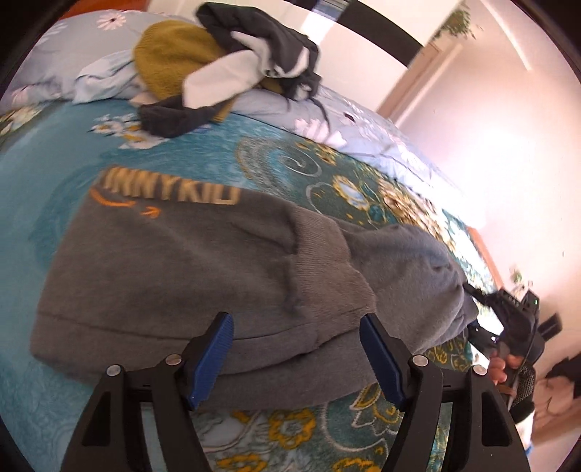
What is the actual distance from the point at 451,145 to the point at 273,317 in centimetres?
292.0

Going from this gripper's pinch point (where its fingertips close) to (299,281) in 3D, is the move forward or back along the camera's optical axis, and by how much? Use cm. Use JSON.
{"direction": "forward", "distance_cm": 3.6}

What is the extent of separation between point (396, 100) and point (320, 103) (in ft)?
10.670

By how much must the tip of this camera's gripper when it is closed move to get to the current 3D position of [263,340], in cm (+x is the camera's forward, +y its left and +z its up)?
(0.5, 1.9, -2.0)

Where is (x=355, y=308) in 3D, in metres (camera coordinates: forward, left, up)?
(0.170, -0.049, -0.043)

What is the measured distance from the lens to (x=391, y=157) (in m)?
0.499

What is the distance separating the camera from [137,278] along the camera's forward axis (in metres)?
0.118

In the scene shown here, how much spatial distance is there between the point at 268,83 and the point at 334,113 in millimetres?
199

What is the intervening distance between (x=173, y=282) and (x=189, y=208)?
0.067 metres

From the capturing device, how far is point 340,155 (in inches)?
18.21

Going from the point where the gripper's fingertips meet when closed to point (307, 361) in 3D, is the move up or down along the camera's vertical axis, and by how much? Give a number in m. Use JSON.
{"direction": "down", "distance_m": 0.040}

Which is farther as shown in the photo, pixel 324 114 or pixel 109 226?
pixel 324 114

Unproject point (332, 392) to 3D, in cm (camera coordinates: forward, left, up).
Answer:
(13.9, -2.8, -10.0)

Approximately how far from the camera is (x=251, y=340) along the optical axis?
13.2 centimetres

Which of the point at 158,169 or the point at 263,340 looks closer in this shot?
the point at 263,340

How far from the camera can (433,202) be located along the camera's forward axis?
60.3cm

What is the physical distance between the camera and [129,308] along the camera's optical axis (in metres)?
0.106

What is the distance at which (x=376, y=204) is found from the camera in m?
0.394

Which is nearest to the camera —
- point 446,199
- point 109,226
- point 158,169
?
point 109,226

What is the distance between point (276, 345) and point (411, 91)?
378.5 cm

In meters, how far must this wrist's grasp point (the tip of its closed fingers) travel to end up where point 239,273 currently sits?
0.052

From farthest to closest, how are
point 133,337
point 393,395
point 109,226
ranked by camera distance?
point 109,226 > point 133,337 > point 393,395

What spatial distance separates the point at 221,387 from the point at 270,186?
0.250 metres

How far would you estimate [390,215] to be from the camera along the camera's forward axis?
1.287 ft

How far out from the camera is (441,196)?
58.4 centimetres

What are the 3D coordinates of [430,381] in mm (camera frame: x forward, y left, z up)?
(58, -48, -44)

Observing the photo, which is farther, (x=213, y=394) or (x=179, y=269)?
(x=179, y=269)
